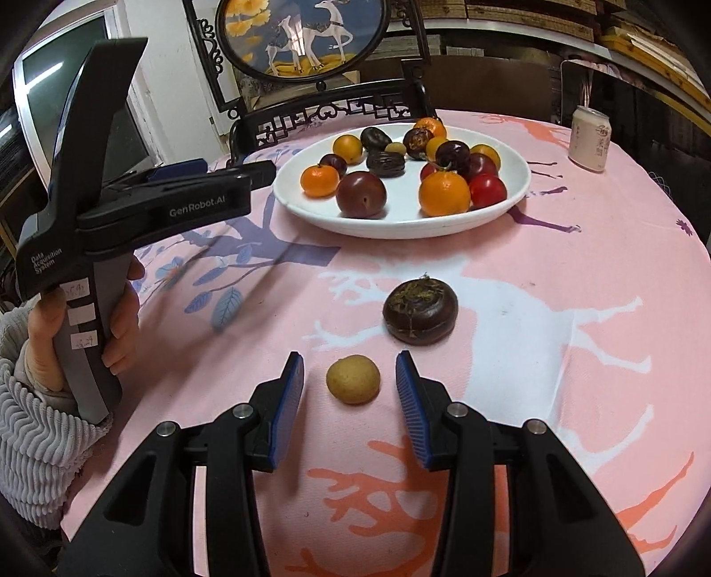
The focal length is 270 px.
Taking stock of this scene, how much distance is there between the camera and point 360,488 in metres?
0.10

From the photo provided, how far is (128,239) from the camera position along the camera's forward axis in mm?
82

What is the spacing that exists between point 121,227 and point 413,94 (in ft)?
1.66

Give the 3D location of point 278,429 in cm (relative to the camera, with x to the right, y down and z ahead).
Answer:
(-2.3, 4.4, 7.5)

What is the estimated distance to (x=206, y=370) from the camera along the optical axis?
0.516ft

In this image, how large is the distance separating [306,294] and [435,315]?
0.09 meters

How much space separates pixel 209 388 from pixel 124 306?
75 millimetres

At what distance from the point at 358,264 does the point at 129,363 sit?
0.18 metres

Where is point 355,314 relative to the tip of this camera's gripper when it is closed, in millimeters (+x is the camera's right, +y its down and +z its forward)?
(1, -21, 40)

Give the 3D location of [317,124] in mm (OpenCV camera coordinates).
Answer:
(-76, -367, 526)

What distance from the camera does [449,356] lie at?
0.447ft

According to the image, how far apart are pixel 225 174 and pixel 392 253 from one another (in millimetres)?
129

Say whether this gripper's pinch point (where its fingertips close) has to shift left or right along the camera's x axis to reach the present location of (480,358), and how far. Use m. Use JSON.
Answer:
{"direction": "right", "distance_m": 0.067}

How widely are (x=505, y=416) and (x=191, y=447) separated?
0.13m

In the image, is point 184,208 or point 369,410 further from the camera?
point 369,410

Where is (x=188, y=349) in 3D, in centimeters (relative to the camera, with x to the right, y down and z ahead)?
(-12.0, 4.4, 17.3)

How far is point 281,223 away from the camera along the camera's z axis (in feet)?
0.85

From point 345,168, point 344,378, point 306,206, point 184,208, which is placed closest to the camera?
point 184,208

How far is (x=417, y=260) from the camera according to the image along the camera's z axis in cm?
19.0

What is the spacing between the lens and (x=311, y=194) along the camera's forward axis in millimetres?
255

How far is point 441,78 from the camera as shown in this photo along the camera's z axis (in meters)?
0.82

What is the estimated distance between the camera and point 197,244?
0.902 feet

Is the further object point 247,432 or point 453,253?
point 453,253

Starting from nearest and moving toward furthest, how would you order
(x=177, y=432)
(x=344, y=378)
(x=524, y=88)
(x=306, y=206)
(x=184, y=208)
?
(x=177, y=432), (x=184, y=208), (x=344, y=378), (x=306, y=206), (x=524, y=88)

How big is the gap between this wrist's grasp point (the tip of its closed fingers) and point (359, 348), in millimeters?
23

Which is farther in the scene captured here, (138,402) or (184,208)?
(138,402)

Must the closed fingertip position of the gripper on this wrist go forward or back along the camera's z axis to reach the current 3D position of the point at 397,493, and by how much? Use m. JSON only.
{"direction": "back", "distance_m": 0.036}
